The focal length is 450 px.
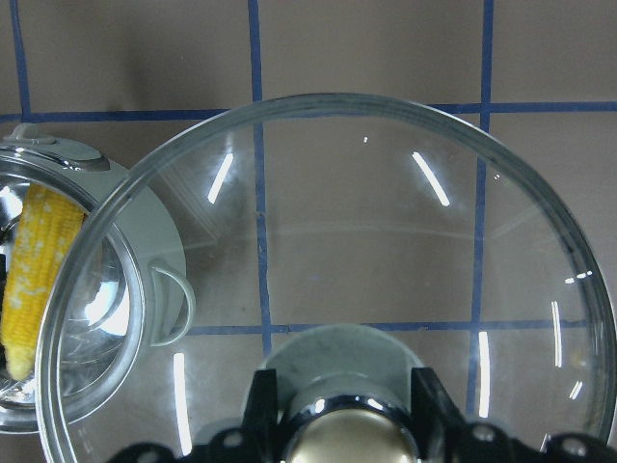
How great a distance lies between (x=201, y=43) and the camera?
0.45 meters

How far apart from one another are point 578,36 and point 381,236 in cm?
28.4

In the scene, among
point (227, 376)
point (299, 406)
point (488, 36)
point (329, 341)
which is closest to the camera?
point (299, 406)

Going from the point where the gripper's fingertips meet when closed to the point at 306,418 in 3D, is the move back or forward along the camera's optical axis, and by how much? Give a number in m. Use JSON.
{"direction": "back", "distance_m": 0.028}

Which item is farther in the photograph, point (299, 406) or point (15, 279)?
point (15, 279)

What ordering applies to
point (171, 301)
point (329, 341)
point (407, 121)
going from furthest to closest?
point (171, 301), point (407, 121), point (329, 341)

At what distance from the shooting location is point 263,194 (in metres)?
0.48

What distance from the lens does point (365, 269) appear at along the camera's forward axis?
19.51 inches

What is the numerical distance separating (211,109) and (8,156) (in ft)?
0.62

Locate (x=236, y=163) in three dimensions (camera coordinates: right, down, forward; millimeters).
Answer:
(-77, -71, 465)

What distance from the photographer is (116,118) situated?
46.7 centimetres

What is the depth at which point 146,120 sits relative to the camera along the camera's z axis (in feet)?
1.53

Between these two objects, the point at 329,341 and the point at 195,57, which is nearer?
the point at 329,341

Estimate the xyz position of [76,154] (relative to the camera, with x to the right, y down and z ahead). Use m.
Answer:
(-0.203, -0.067, 0.390)

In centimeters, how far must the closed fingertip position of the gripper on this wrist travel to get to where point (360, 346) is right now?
1.8

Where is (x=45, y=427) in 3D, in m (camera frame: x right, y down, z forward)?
(-0.110, 0.082, 0.186)

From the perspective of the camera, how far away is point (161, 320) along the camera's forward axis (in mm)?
387

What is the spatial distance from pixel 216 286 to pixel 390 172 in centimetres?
22.8

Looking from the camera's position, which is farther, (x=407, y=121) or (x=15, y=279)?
(x=15, y=279)

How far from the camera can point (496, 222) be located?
48.5 cm

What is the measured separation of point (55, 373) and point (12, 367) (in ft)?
0.94

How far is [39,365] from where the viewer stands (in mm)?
187

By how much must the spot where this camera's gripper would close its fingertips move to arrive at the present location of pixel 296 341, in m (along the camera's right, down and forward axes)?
(-0.017, -0.018, 0.002)

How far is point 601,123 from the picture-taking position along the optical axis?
0.47 m

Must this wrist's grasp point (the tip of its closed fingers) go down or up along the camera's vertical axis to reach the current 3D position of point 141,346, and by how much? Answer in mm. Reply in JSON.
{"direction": "down", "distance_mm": 39}

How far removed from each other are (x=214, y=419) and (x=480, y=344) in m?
0.32

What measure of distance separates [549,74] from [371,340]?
0.42 meters
